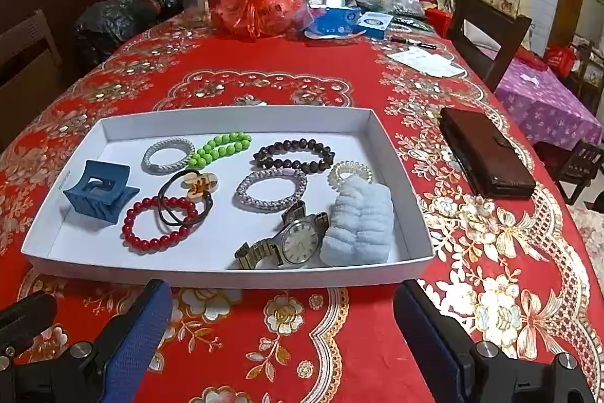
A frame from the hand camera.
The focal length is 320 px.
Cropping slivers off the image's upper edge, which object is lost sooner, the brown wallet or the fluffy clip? The brown wallet
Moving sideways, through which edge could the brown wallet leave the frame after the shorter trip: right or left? Right
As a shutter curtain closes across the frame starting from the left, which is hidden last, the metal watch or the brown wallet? The brown wallet
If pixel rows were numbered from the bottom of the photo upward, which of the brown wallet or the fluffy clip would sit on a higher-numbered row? The brown wallet
